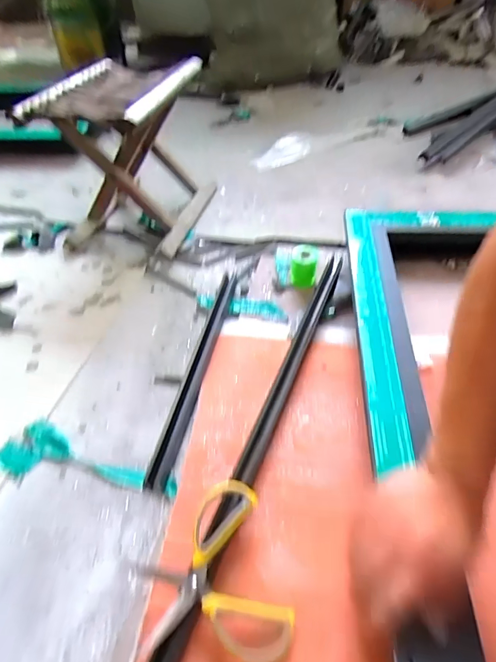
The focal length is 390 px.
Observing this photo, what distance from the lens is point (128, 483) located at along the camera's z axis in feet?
1.580

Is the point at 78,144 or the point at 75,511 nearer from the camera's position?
the point at 75,511

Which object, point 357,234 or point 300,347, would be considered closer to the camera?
point 300,347

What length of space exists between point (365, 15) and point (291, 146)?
1.100 meters

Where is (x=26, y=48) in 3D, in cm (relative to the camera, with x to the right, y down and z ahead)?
(-112.5, -143.1, 196.3)

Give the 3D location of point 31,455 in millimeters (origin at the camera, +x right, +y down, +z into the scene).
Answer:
(-286, 164, 515)

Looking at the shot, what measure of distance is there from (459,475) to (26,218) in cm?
99.3

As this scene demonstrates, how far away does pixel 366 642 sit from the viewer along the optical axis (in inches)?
14.07

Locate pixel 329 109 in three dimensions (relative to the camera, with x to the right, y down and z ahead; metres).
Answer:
(0.279, -0.757, 1.329)

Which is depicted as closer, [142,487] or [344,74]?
[142,487]

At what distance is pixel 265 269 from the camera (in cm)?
75.2

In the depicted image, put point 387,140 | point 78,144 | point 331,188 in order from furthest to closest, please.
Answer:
point 387,140 → point 331,188 → point 78,144

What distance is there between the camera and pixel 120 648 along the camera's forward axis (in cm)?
37.6

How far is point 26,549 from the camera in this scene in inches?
17.32

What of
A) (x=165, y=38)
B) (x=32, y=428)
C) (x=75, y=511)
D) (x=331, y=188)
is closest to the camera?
(x=75, y=511)

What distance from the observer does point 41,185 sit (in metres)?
1.014

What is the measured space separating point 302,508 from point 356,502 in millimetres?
63

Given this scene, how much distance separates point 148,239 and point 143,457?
1.626 ft

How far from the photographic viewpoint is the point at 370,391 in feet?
1.568

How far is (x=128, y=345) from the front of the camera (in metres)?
0.629

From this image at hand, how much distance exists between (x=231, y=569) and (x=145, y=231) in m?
0.667

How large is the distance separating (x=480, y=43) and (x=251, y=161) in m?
1.258

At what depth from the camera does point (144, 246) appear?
2.729 feet
